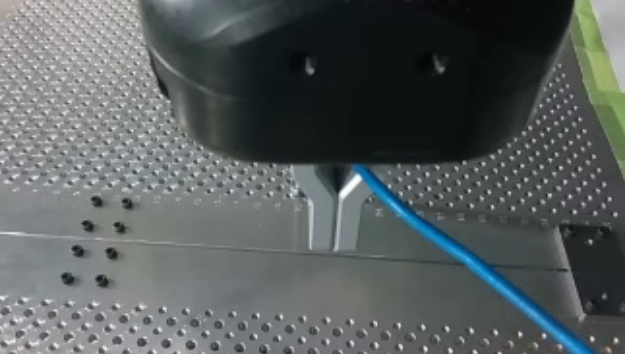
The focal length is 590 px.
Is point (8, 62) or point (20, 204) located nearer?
point (20, 204)

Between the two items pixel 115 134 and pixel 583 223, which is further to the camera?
pixel 115 134

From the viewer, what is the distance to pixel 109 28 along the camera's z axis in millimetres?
773

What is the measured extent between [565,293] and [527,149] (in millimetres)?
181

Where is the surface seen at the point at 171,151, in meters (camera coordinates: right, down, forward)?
(-0.150, -0.027, 0.623)

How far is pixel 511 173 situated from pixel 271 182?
25.0cm

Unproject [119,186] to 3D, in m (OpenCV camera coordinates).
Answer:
(-0.194, 0.010, 0.584)

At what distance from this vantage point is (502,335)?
49.1 cm

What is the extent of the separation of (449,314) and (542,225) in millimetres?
146

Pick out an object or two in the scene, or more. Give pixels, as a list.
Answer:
- cable (500, 287)

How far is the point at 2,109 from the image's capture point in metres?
0.655

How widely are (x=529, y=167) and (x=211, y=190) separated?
332 mm

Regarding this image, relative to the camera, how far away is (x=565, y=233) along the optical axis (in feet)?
1.847

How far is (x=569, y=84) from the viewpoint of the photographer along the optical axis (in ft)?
2.398

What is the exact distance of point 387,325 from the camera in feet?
1.611

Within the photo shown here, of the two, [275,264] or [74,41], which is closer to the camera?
[275,264]

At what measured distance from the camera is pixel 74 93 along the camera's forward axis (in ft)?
2.232

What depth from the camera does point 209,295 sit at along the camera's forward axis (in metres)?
0.503
